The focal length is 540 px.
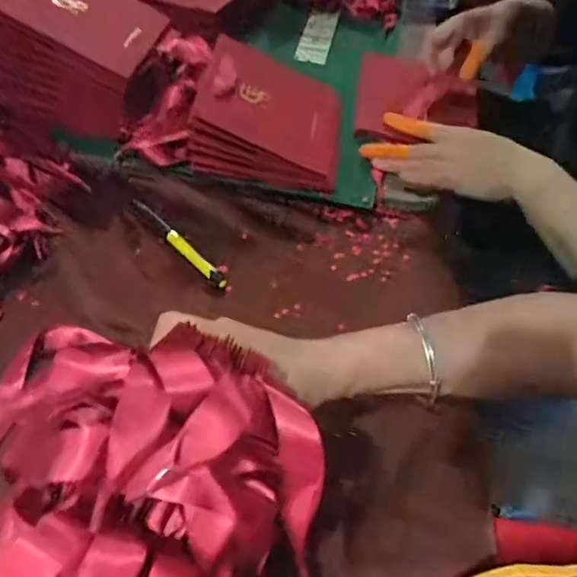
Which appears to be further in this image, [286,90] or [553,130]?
[553,130]

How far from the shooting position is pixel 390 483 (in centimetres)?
37.2

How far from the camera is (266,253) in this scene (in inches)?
19.09

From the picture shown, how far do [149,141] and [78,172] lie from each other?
73mm

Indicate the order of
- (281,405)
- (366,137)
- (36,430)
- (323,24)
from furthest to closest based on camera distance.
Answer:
(323,24) → (366,137) → (36,430) → (281,405)

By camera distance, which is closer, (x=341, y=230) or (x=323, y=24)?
(x=341, y=230)

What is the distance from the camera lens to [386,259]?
1.638ft

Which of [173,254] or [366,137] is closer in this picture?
[173,254]

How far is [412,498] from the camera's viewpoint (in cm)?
36.7

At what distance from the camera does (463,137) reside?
0.54 metres

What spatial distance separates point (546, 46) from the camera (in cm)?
64.0

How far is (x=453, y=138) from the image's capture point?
0.54 m

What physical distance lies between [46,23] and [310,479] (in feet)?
1.63

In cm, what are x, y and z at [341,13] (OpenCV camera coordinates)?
(7.0, -36.4, 71.6)

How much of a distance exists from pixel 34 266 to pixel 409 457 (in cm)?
34.2

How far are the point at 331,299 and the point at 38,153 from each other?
298 mm

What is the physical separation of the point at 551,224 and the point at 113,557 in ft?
1.61

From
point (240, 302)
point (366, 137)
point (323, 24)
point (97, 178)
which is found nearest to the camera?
point (240, 302)

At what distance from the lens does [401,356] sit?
1.099ft

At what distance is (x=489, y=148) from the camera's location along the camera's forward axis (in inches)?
20.86

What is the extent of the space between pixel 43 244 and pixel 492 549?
0.42 metres

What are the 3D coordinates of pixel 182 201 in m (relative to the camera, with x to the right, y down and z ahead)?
(-0.101, -0.083, 0.514)

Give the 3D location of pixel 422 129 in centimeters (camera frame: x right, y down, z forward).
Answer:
(14.0, -16.6, 56.4)
